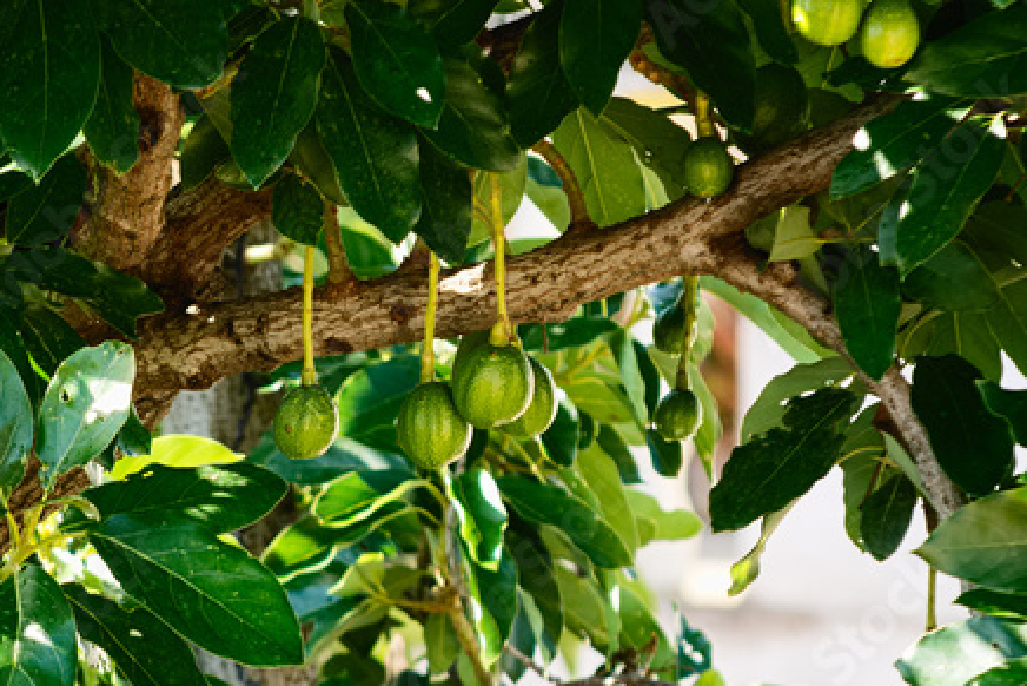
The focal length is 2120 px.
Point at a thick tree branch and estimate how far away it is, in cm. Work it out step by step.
Pixel: (469, 288)
Opposite edges: (144, 373), (886, 104)
Span in the image = sqrt((886 - 144)^2 + (373 - 104)^2) = 789 px
True span ≈ 50.9 cm
Distance from the camera = focal length * true span / span in the image = 2120 * 50.9 / 789 = 136.8 cm
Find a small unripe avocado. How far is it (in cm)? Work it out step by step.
Pixel: (305, 423)
Opposite edges: (293, 458), (321, 387)
Span in the image = sqrt((321 - 293)^2 + (458 - 387)^2) = 76 px
True span ≈ 4.8 cm
Distance from the camera = focal length * true span / span in the image = 2120 * 4.8 / 76 = 133.9 cm
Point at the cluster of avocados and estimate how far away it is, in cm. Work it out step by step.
Pixel: (476, 399)
Opposite edges: (399, 442), (540, 364)
Span in the image = sqrt((540 - 399)^2 + (442 - 364)^2) = 161 px
True span ≈ 9.9 cm
Distance from the camera = focal length * true span / span in the image = 2120 * 9.9 / 161 = 130.4 cm
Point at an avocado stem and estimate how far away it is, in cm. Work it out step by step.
Pixel: (500, 267)
Opposite edges: (498, 175), (500, 347)
Span in the image = sqrt((500 - 498)^2 + (347 - 175)^2) = 172 px
True span ≈ 10.6 cm
Distance from the camera = focal length * true span / span in the image = 2120 * 10.6 / 172 = 130.7 cm
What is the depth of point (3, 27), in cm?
120.9
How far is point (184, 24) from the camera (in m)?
1.20
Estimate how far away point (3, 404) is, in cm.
117.5
